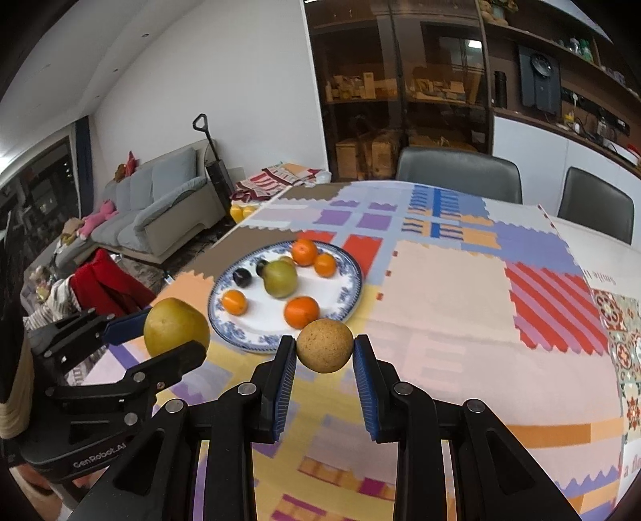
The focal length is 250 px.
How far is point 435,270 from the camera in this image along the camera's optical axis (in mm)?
336

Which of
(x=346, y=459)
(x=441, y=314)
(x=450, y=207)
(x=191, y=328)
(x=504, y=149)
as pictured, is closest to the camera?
(x=191, y=328)

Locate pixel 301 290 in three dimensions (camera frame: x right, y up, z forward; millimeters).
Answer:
(-31, -19, 336)

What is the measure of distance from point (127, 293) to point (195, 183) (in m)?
1.613

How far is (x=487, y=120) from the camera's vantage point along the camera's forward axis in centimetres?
76.7

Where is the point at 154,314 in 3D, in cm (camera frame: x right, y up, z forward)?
(-11.0, -2.5, 13.1)

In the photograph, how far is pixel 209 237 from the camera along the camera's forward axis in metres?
2.097

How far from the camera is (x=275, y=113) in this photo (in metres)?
1.443

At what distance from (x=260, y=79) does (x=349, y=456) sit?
1963 millimetres

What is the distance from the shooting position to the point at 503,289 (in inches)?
11.19

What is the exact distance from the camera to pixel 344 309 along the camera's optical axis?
0.286 meters

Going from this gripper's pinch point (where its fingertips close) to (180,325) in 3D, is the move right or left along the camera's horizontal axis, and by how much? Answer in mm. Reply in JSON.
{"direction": "left", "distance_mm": 91}

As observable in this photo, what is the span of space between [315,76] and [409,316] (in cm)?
124.0

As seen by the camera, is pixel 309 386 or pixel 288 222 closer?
pixel 309 386

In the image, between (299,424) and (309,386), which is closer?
(299,424)

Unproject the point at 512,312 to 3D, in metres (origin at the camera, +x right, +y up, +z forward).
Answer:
(0.245, -0.047, 0.252)

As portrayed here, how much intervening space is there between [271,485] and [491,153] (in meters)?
1.226

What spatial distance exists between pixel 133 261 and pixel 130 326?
2.722m

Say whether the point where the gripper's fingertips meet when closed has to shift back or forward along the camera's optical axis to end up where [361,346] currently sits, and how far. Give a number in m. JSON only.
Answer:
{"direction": "back", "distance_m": 0.024}

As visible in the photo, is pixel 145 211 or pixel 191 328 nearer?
pixel 191 328

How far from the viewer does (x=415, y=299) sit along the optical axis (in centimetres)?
29.8

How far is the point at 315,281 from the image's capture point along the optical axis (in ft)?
1.141

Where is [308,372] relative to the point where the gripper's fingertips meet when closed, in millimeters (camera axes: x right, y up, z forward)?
(-17, -62, 111)

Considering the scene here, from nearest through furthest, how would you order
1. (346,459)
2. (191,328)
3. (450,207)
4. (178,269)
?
(191,328)
(346,459)
(450,207)
(178,269)

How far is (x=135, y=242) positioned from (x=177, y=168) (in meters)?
0.783

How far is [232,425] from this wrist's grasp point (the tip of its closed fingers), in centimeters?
7.6

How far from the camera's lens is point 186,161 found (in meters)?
1.775
